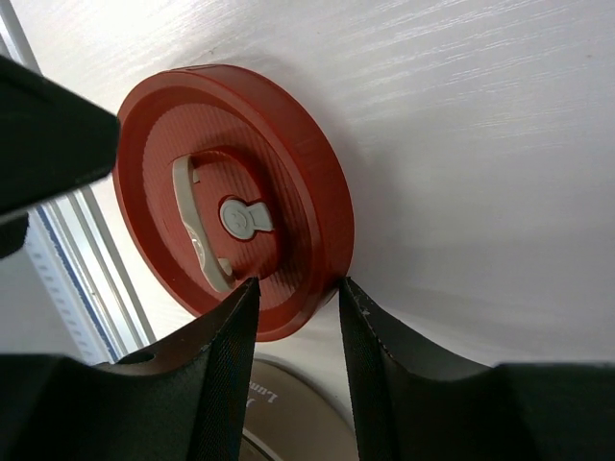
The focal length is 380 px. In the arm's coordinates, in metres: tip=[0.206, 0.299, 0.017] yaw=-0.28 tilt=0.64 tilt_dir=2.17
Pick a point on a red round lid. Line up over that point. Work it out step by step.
Red round lid: at (232, 189)
Going straight down, the gripper lands at: (297, 284)
Error right in the picture ≈ -0.025 m
Error up in the picture ≈ 0.036 m
Picture right, in the arm's axes = (cos(yaw), sin(yaw)) = (cos(-0.28), sin(-0.28)) = (0.961, -0.276)
Picture up, in the arm's axes = (-sin(yaw), cos(yaw)) = (0.276, 0.961)
Move = error right × picture right + error up × picture up = -0.025 × (0.961, -0.276) + 0.036 × (0.276, 0.961) = (-0.014, 0.041) m
New position = tip + move = (0.206, 0.299) + (-0.014, 0.041) = (0.192, 0.340) m
Length of the move = √((-0.014)² + 0.041²) = 0.043 m
Lined up to begin with (within 0.02 m)? 0.043 ≥ 0.02, so no
